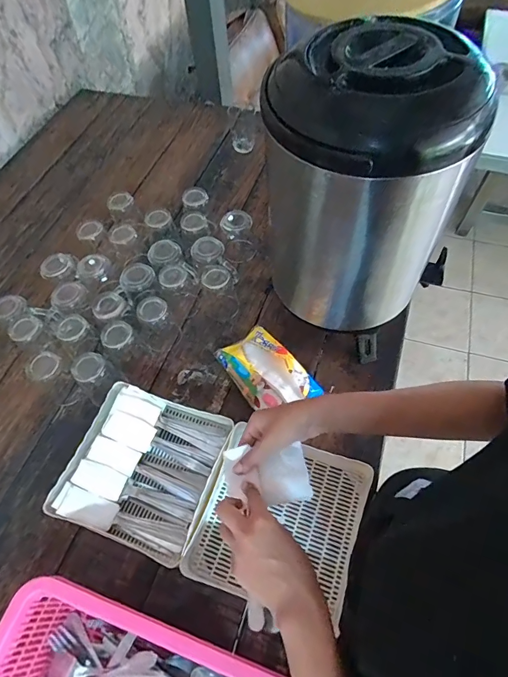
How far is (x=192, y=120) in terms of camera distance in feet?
3.483

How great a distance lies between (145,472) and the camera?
0.583 meters

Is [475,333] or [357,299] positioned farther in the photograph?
[475,333]

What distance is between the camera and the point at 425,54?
0.375 meters

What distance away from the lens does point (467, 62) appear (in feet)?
1.244

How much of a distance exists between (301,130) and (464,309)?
53.85 inches

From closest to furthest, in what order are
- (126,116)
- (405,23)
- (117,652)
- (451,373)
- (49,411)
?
(405,23) → (117,652) → (49,411) → (126,116) → (451,373)

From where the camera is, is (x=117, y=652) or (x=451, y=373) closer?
(x=117, y=652)

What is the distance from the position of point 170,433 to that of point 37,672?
0.317 meters

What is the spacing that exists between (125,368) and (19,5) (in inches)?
38.44

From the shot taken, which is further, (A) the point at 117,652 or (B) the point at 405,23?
(A) the point at 117,652

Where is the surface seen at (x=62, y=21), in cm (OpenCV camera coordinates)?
(-51.7, -86.0, 105.6)

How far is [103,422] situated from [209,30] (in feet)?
3.386

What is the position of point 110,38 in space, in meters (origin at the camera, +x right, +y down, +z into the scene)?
(-0.450, -0.944, 1.225)

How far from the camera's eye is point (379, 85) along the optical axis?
1.198 ft

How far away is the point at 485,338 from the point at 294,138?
1.359 meters

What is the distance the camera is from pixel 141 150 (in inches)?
40.06

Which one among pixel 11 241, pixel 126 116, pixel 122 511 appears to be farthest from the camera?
pixel 126 116

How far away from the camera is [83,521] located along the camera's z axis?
53.9 cm

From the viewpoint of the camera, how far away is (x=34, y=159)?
3.466ft

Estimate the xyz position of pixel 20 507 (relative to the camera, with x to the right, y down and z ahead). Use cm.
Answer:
(-36.3, 26.4, 60.3)

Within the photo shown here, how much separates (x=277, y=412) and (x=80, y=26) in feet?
4.181

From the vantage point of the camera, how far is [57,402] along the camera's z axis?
26.54 inches
